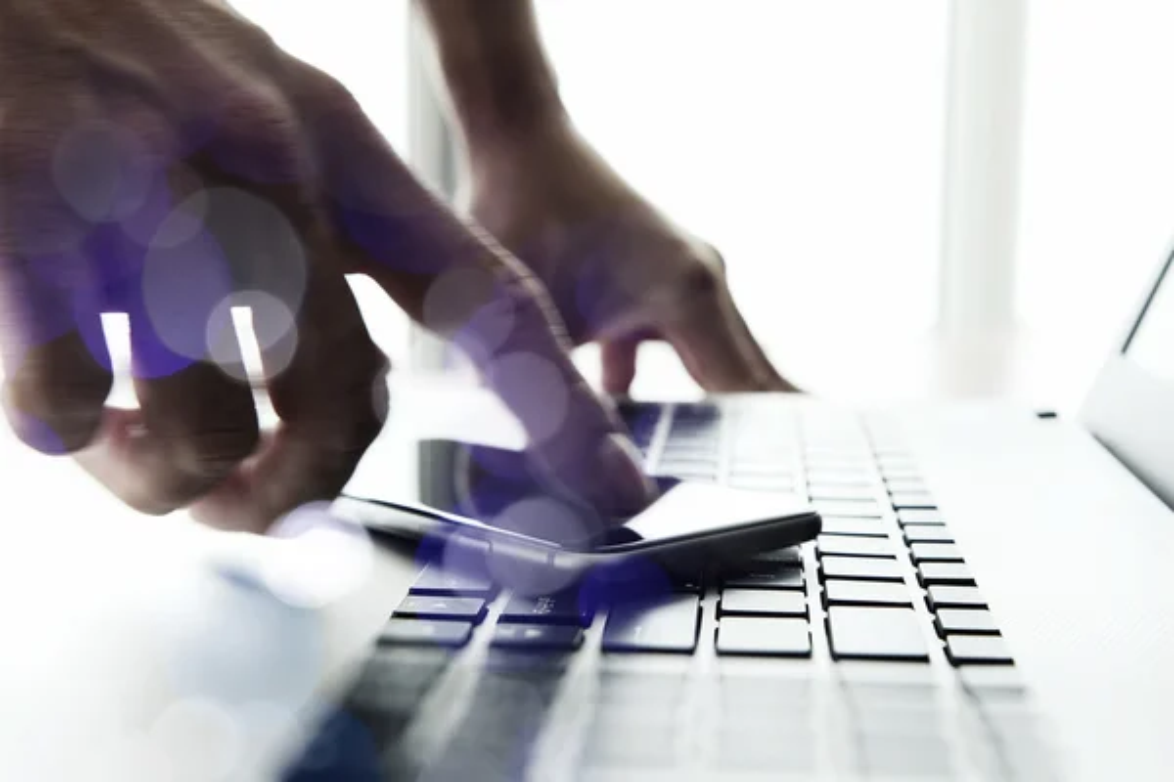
Based on the photo, the length of the keyboard key @ (875, 634) is estimated at 15mm.
The smartphone @ (564, 526) has a depth from the camera of 328mm.
By my estimate, the keyboard key @ (875, 634) is 286mm from the camera.
